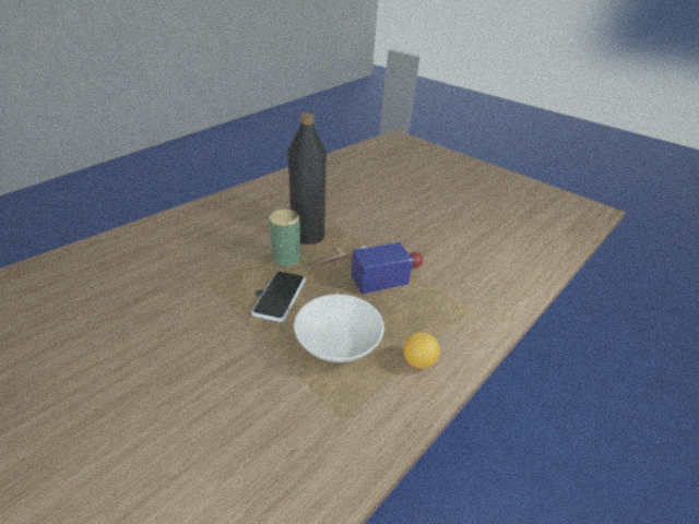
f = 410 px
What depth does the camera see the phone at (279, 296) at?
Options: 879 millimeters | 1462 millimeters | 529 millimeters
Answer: 879 millimeters
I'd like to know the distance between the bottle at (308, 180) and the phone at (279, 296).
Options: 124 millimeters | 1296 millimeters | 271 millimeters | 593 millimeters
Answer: 271 millimeters
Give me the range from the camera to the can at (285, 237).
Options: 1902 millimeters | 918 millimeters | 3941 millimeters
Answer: 918 millimeters
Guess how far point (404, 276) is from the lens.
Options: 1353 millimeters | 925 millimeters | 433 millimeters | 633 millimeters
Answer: 925 millimeters
